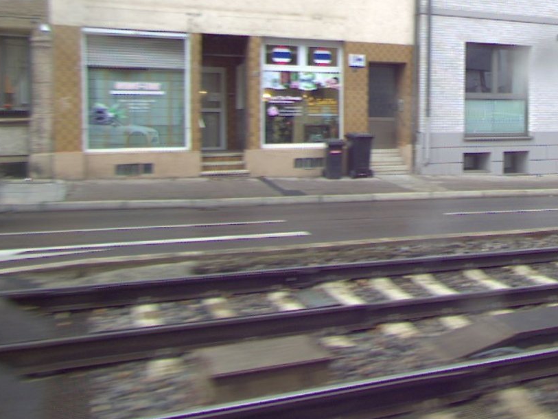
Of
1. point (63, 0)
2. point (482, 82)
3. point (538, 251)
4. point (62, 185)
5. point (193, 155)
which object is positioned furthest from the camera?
point (482, 82)

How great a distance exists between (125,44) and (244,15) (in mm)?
2650

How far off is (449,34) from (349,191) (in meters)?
5.86

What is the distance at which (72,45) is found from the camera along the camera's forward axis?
14910 millimetres

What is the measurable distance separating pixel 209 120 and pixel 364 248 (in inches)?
421

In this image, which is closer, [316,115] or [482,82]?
[316,115]

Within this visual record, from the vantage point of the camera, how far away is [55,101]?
15001 mm

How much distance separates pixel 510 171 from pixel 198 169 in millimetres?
8322

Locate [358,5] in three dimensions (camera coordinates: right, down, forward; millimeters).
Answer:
(1945, -4862, 16458)

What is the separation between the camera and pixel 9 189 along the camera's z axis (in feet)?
33.1

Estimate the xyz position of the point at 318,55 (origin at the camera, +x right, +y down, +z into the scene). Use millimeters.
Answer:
(964, -3624, 16575)

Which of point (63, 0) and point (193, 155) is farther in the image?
point (193, 155)

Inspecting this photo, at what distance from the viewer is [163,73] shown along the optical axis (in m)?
15.8

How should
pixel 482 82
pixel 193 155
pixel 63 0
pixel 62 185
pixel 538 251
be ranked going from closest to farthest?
pixel 538 251
pixel 62 185
pixel 63 0
pixel 193 155
pixel 482 82

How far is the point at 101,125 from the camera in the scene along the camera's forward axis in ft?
51.0

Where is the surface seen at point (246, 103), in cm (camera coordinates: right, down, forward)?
(-73, -239, 1611)

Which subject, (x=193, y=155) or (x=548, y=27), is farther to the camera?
(x=548, y=27)

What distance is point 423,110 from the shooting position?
17147 mm

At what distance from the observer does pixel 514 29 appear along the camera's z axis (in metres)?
17.6

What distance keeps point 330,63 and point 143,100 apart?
4455 mm

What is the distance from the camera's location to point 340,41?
1654 centimetres

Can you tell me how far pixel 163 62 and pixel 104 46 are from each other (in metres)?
1.20

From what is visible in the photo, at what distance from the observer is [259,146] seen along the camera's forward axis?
16.2 meters
